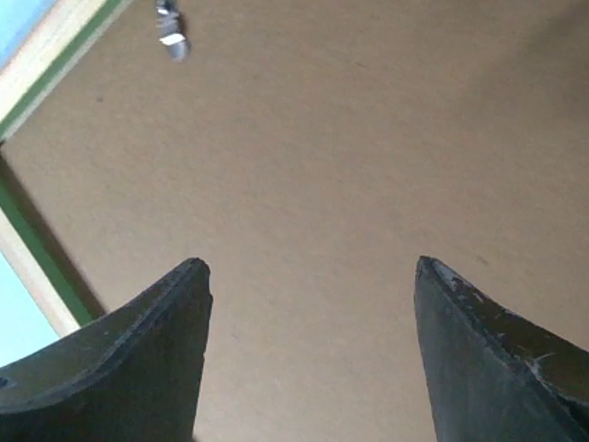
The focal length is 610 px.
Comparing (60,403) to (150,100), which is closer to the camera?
(60,403)

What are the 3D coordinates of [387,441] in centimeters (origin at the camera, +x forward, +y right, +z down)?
(22.4, 3.4, 8.1)

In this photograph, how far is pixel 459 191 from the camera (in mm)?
188

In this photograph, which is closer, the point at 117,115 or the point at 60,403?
the point at 60,403

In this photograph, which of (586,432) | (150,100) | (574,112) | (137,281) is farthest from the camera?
(137,281)

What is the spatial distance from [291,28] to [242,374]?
0.435 ft

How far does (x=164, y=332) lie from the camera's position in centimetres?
10.2

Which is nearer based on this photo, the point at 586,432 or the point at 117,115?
the point at 586,432

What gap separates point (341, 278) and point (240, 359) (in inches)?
2.25

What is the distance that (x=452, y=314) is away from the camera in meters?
0.106

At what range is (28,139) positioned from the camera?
0.847ft

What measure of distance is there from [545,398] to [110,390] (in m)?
0.052

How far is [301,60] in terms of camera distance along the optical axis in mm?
197

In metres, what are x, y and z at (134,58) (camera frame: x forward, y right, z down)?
(0.223, -0.059, -0.060)

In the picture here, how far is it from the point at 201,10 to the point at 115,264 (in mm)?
110

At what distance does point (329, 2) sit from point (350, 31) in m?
0.012

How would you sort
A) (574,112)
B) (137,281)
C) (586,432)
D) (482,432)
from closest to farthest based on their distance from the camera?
(586,432)
(482,432)
(574,112)
(137,281)

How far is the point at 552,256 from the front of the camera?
7.19 inches

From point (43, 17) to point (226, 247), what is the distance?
12.1 centimetres

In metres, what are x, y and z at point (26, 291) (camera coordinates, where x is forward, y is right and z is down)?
(0.291, -0.127, 0.033)

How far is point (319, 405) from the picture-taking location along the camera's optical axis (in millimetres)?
231

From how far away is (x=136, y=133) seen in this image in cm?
23.2

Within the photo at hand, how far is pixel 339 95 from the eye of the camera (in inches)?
7.65
